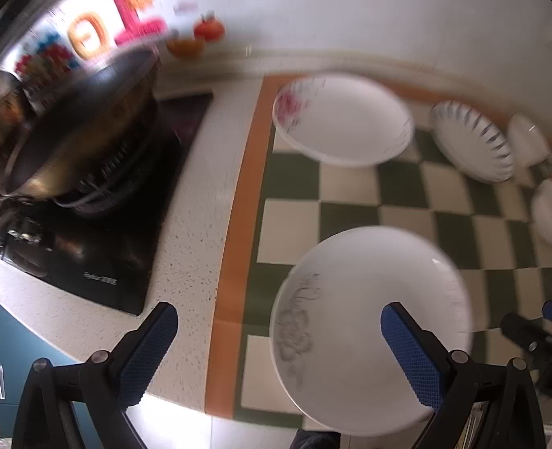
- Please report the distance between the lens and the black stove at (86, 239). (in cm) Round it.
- 30 centimeters
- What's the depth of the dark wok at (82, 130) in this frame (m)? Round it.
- 0.18 meters
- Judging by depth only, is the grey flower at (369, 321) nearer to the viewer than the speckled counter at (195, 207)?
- Yes
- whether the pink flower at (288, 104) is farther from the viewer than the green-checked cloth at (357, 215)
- Yes
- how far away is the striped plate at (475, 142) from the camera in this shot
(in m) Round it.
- 0.33 meters
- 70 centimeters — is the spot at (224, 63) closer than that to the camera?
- Yes
